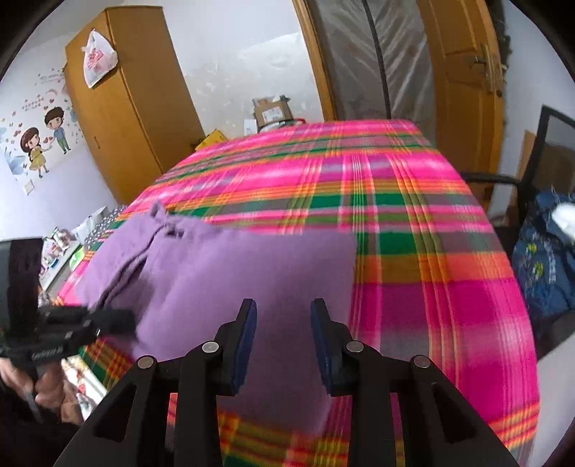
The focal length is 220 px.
Q: Quick one: depth of the spot at (171, 108), in inches? Digits only.
A: 46.3
Q: distance the spot at (323, 294) and the spot at (171, 108)
[inches] Digits only.
A: 65.1
Q: The garment near (252, 266) vs the wooden wardrobe near (126, 104): is the first one nearer the camera?
A: Yep.
